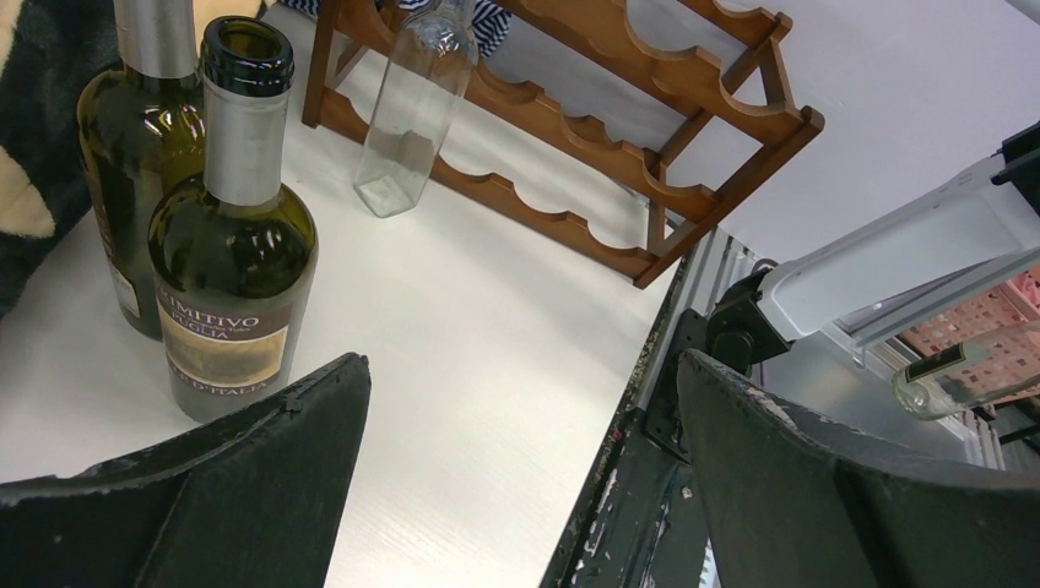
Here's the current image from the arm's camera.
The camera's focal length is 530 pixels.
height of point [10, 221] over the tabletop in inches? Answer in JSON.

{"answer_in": 5.4}

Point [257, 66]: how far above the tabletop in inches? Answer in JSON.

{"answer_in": 11.4}

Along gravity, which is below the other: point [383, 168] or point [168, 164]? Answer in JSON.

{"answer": "point [383, 168]"}

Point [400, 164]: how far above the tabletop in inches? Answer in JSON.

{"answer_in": 2.8}

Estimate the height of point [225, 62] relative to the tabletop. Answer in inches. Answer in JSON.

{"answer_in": 11.3}

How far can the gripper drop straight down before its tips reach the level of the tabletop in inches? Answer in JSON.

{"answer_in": 11.6}

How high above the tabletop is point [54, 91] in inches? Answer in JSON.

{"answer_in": 6.3}

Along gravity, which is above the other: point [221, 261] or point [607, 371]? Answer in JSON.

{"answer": "point [221, 261]"}

